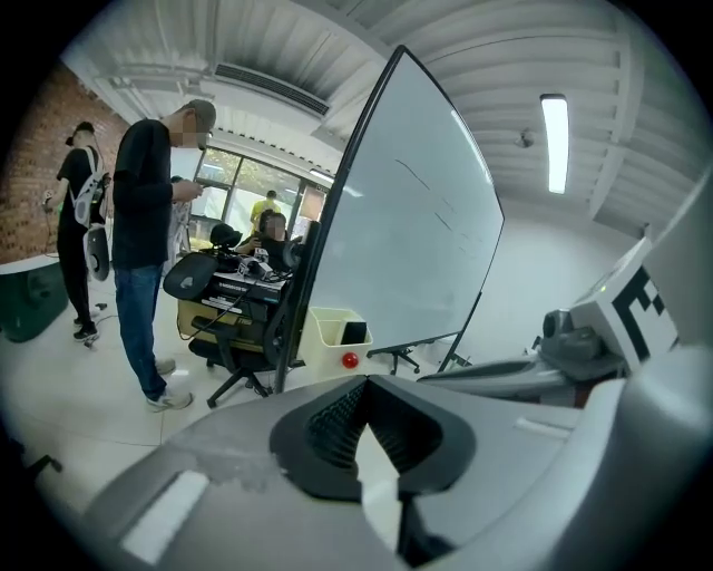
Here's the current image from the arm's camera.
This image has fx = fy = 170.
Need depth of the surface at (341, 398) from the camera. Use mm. approx. 76 millimetres
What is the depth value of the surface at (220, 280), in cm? approx. 68.5 centimetres
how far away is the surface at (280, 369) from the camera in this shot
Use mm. approx. 350 millimetres
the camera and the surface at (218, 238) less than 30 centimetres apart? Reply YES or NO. NO
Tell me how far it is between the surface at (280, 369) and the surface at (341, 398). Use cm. approx. 35.2 centimetres
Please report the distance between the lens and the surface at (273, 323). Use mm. approx. 807 millimetres
